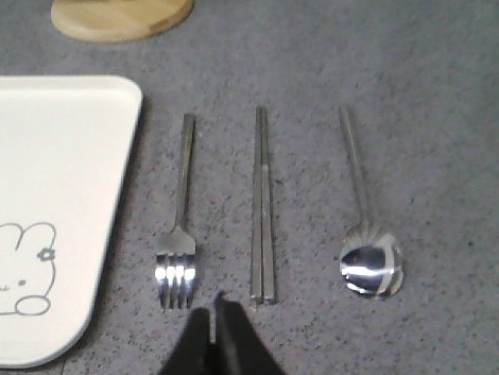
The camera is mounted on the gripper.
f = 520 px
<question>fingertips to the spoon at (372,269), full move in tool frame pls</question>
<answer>3.7 inches right / 3.0 inches down / 7.2 inches forward.</answer>
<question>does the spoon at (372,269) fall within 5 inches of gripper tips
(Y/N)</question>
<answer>N.</answer>
